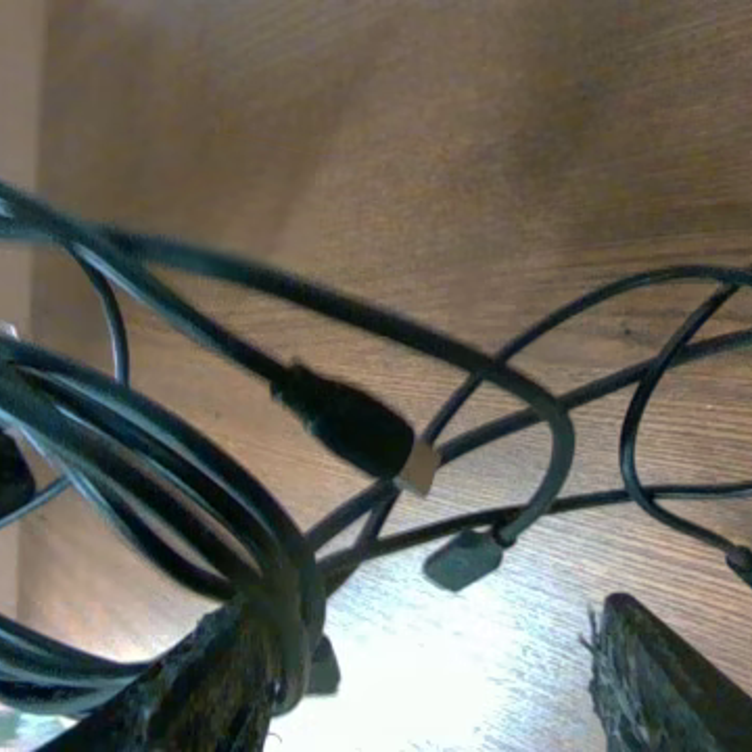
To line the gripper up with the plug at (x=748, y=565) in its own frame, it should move 3.6 inches right and 2.6 inches down.
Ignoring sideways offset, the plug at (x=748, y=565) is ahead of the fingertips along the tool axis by 3.6 inches.
